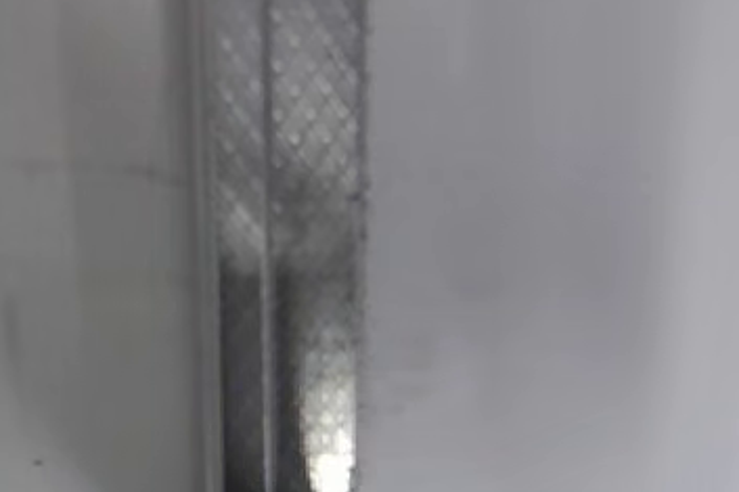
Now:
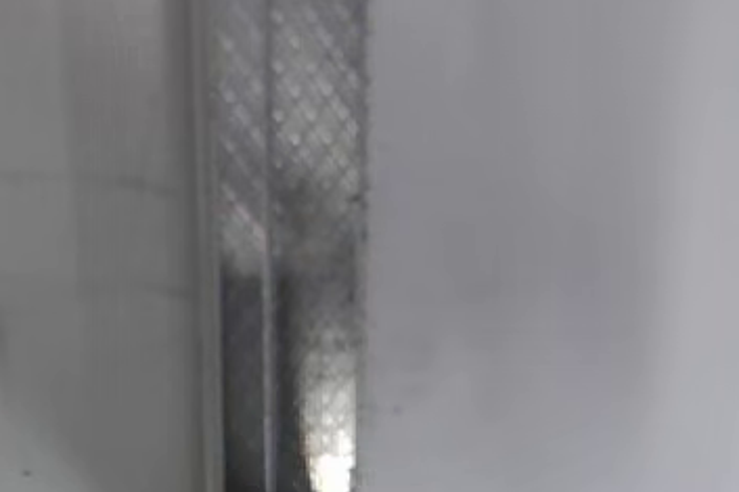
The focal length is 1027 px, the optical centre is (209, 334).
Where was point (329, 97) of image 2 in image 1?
[329, 96]
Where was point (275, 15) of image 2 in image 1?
[273, 14]
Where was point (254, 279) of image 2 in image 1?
[253, 278]
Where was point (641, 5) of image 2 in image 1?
[643, 1]
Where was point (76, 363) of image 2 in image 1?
[75, 362]
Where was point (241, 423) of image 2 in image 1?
[241, 422]
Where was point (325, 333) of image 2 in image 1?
[324, 333]
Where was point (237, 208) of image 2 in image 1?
[236, 207]
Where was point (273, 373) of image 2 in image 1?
[272, 372]
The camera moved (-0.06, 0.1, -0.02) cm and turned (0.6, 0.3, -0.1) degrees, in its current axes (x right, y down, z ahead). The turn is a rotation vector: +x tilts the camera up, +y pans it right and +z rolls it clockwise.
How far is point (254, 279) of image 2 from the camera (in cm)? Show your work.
Same point in image 1: (253, 278)
Lens distortion: small
Corrected for the turn = (253, 278) rotated by (-0.6, -0.3, 0.1) degrees = (248, 289)
Shift in y = 289 - 279 = 10 px
Pixels from centre = 289 - 334 = -45 px
Depth = (focal length · move down - pixels from centre · move ahead) / shift = (1027 · 0.1 - (-45) · (-0.02)) / 10 = (102.7 - 0.9) / 10 = 101.8 / 10 = 10.2 cm
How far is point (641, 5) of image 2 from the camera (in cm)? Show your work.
Same point in image 1: (643, 1)
Lens distortion: small
Corrected for the turn = (643, 1) rotated by (-0.6, -0.3, 0.1) degrees = (636, 14)
Shift in y = 14 - 5 = 9 px, too small to triangulate
Depth by eye ≈ 11.4 cm
